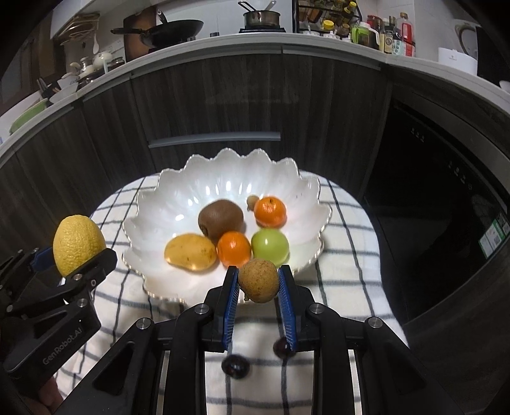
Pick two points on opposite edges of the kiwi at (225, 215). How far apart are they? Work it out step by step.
Actual size ≈ 6.2 cm
Opposite edges: (200, 229), (240, 208)
Size in pixels = √((240 − 200)² + (229 − 208)²) = 45 px
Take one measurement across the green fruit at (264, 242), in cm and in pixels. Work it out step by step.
Actual size ≈ 4.8 cm
Opposite edges: (251, 237), (288, 252)
Size in pixels = √((288 − 251)² + (252 − 237)²) = 40 px
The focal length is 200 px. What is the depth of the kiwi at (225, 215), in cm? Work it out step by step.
Distance from the camera = focal length × actual size / size in pixels = 200 × 6.2 / 45 = 27.6 cm
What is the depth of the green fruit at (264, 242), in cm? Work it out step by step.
Distance from the camera = focal length × actual size / size in pixels = 200 × 4.8 / 40 = 24.0 cm
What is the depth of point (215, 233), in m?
0.255
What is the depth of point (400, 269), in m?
0.516
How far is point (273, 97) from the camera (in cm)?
59.7
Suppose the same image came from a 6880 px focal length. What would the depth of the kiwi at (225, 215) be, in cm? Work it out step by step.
Distance from the camera = focal length × actual size / size in pixels = 6880 × 6.2 / 45 = 947.9 cm
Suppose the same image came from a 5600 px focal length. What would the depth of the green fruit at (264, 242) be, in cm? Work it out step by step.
Distance from the camera = focal length × actual size / size in pixels = 5600 × 4.8 / 40 = 672.0 cm
